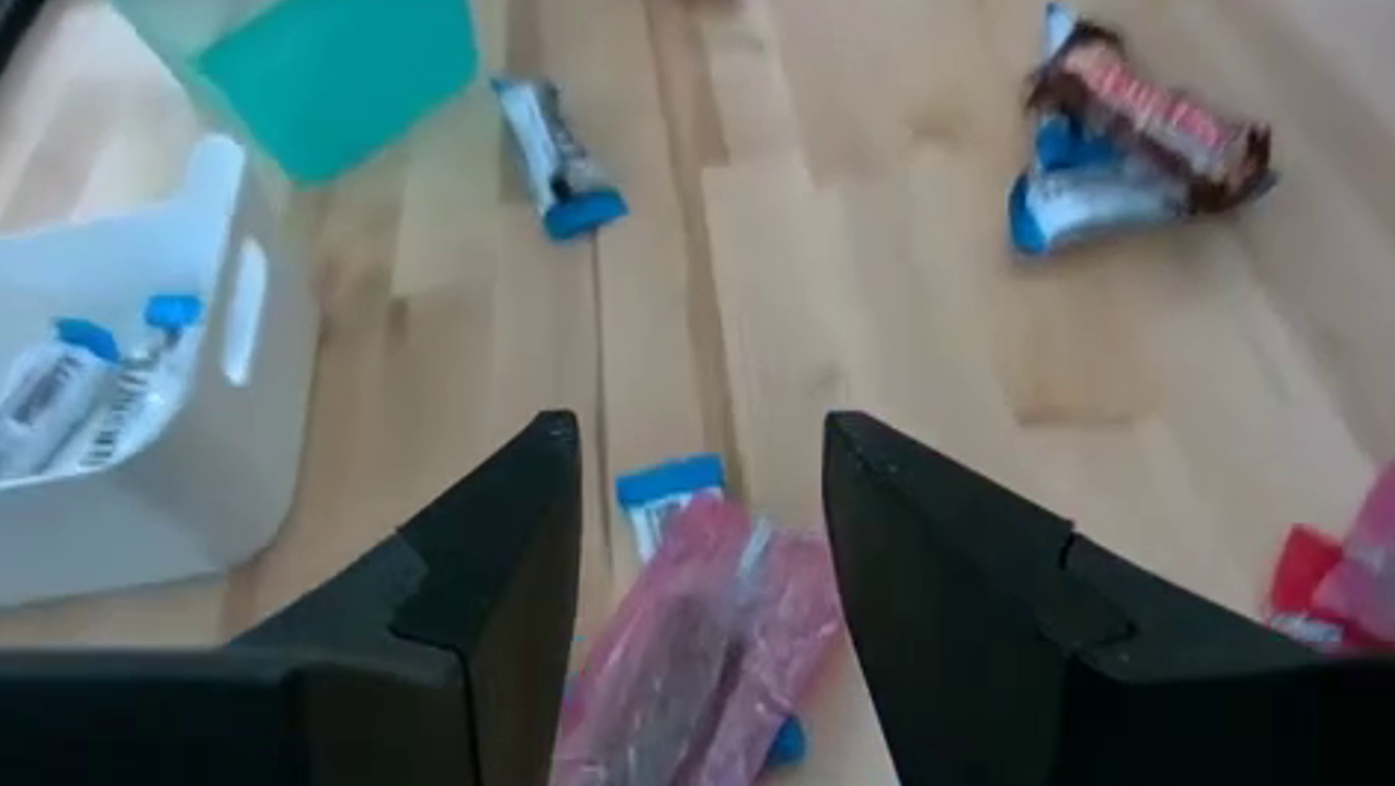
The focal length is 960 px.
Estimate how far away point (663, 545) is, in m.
0.28
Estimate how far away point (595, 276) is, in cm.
37.6
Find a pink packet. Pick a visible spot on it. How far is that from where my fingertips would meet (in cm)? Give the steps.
Where the fingertips would meet: pixel (705, 450), depth ≈ 11.0 cm
Pink packet: pixel (698, 642), depth ≈ 26.2 cm
Forward = object depth - fingertip depth = 26.2 - 11.0 = 15.2 cm
Right of the fingertips ≈ 1.2 cm
Down from the fingertips ≈ 7.9 cm
Straight-line distance = sqrt(forward^2 + right^2 + down^2) = sqrt(15.2^2 + 1.2^2 + 7.9^2) = 17.2 cm
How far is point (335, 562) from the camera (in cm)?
31.8
